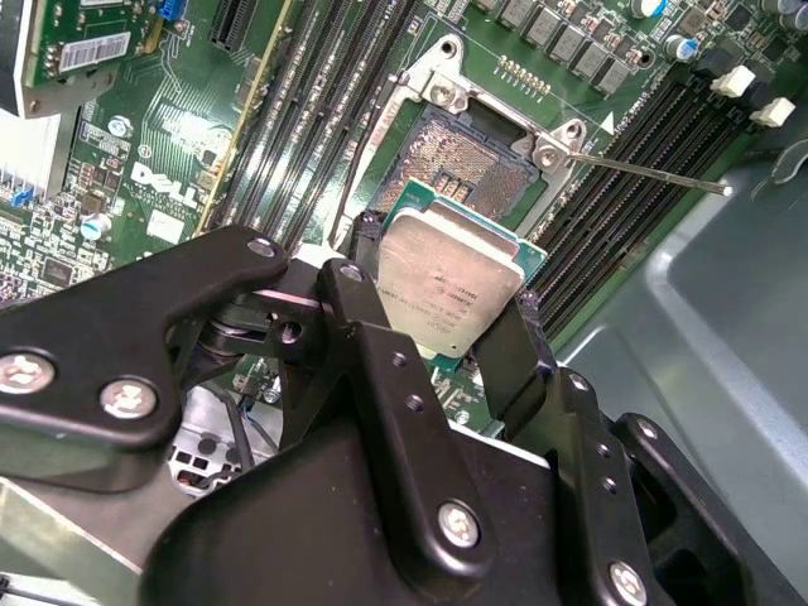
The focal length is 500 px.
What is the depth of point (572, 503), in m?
0.08
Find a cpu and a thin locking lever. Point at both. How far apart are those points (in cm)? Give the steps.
Cpu: at (448, 284), depth ≈ 14.8 cm
Thin locking lever: at (644, 171), depth ≈ 14.9 cm
Gap across the image ≈ 6.8 cm
Depth gap = 14.9 - 14.8 = 0.1 cm
Distance = √(gap across the image² + depth gap²) = √(6.8² + 0.1²) = 6.8 cm
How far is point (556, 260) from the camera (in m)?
0.21
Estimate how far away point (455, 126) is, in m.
0.18
